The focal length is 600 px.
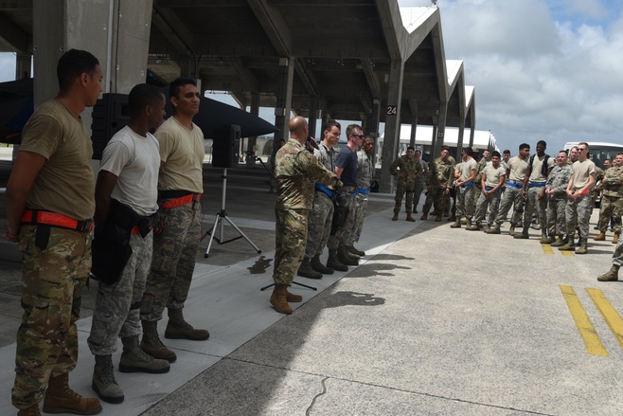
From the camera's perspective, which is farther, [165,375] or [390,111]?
[390,111]

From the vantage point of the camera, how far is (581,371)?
15.7ft

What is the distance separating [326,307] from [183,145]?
2.70 metres

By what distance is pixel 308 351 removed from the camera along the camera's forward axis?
4.79 metres

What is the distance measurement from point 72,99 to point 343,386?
100 inches

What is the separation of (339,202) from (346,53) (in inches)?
716

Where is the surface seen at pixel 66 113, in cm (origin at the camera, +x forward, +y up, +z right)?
(290, 47, -122)

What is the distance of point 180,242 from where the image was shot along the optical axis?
4209 millimetres

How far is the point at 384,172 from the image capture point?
25.8m

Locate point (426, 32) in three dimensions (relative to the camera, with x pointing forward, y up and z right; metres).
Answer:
(27.16, 7.70, 4.99)

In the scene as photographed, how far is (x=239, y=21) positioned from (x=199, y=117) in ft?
33.4

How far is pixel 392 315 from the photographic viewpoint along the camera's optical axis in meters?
6.12

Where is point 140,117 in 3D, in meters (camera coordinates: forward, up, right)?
(3.51, 0.54, -1.02)

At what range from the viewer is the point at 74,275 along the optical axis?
2931mm

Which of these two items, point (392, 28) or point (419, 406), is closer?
point (419, 406)

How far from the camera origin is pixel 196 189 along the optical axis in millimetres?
4311

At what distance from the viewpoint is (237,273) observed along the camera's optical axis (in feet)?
24.5

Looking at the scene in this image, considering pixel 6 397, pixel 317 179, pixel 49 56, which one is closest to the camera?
pixel 6 397

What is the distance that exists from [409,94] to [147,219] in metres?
36.0

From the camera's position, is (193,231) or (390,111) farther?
(390,111)

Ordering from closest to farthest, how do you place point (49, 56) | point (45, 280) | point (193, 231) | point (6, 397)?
point (45, 280) < point (6, 397) < point (193, 231) < point (49, 56)

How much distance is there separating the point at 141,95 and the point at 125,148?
34cm

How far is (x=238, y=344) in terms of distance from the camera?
4784 mm
